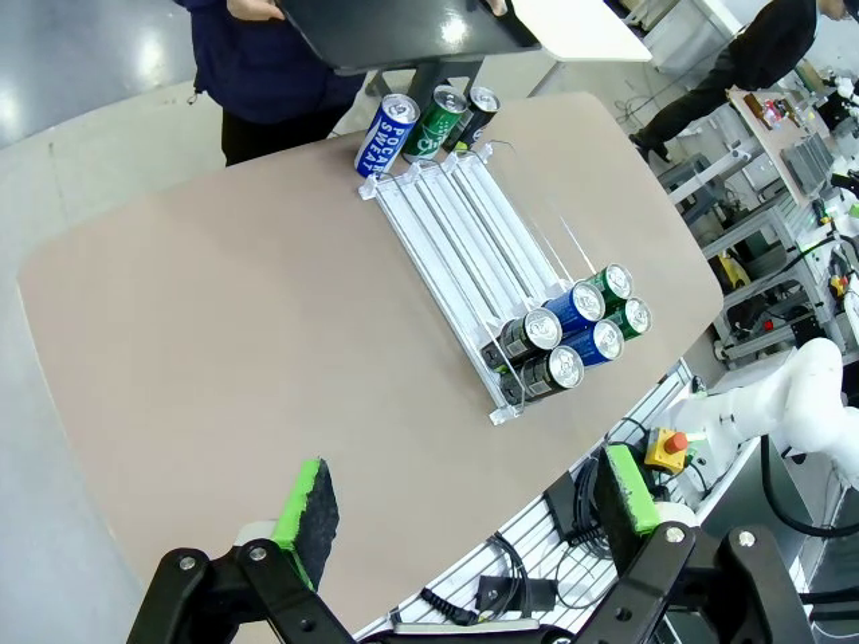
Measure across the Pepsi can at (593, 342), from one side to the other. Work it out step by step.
Real size ≈ 4.6 cm
Edge pixels: (587, 329), (603, 362)
Size in pixels = √((603 − 587)² + (362 − 329)²) = 37 px
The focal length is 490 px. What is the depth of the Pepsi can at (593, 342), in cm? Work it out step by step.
Distance = focal length × real size ÷ size in pixels = 490 × 4.6 ÷ 37 = 60.9 cm
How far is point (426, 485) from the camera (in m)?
0.575
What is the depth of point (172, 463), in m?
0.466
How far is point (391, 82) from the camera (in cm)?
186.3
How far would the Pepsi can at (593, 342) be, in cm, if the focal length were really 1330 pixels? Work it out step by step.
Distance = focal length × real size ÷ size in pixels = 1330 × 4.6 ÷ 37 = 165.4 cm
